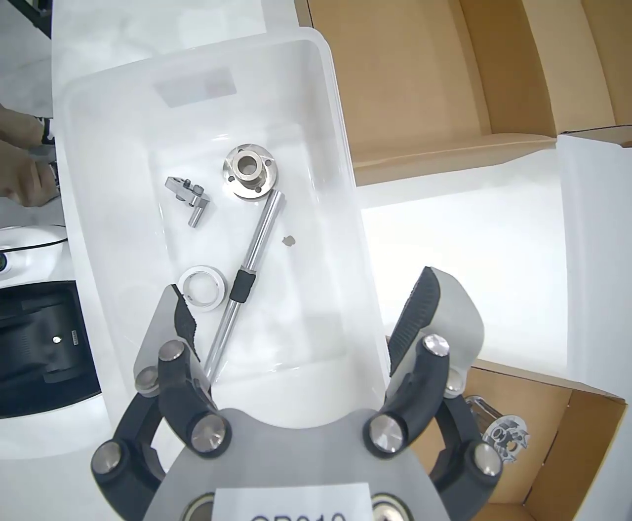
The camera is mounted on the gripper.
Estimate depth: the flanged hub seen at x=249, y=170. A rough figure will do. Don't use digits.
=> Twenty-four centimetres.
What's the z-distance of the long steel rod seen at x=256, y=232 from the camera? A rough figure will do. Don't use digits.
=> Twenty-five centimetres.
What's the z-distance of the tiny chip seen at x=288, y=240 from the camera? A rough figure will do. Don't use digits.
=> Twenty-six centimetres.
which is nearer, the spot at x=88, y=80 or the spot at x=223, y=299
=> The spot at x=88, y=80.
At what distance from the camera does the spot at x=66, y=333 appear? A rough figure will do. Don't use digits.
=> Fifty-eight centimetres.
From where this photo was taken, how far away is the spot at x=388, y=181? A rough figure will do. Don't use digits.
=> Twenty-six centimetres.
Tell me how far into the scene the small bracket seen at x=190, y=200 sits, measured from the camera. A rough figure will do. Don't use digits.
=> Twenty-four centimetres.
